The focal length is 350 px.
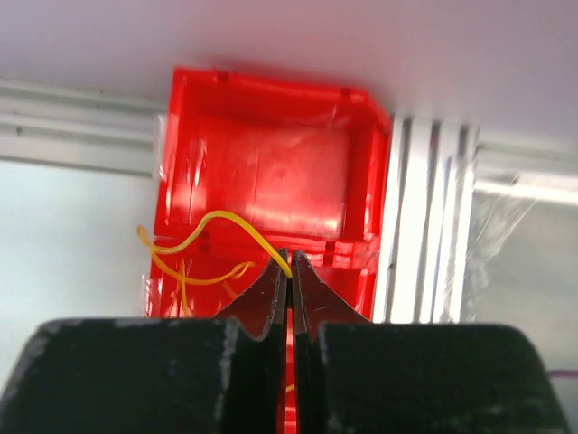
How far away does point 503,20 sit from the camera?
17.2 centimetres

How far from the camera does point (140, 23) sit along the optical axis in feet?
0.689

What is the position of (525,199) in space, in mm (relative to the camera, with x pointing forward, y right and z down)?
(356, 236, -20)

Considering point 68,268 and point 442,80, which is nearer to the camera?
point 442,80

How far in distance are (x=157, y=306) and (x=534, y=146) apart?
383 mm

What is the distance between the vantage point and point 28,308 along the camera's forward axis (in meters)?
0.303

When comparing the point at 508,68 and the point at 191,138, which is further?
the point at 191,138

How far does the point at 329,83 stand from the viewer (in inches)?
10.50

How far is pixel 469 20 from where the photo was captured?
0.573ft

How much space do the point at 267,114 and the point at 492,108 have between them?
188 mm

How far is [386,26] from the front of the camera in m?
0.188

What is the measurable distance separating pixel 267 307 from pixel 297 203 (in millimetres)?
245

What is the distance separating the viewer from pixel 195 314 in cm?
31.0

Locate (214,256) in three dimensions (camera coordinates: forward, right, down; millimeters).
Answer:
(244, -54, 26)

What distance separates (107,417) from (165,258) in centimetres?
22.7

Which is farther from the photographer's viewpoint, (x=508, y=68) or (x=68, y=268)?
(x=68, y=268)

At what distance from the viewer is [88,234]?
309mm
